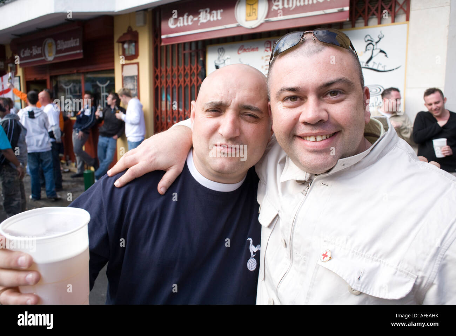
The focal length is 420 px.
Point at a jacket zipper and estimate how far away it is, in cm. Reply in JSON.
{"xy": [292, 232], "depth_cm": 74.3}
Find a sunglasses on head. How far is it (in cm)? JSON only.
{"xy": [317, 33], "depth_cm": 75.8}
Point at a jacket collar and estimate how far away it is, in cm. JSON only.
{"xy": [370, 134], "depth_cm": 84.6}
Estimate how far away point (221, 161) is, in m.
0.821
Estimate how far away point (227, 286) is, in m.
0.822
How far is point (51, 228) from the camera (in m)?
0.623
